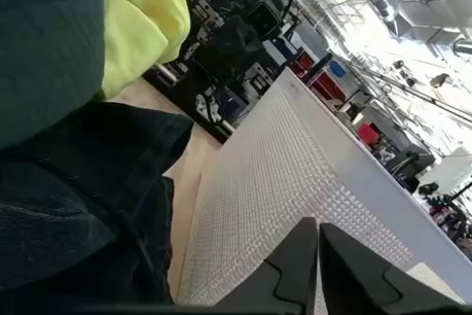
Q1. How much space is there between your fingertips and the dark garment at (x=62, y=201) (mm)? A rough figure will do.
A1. ~104 millimeters

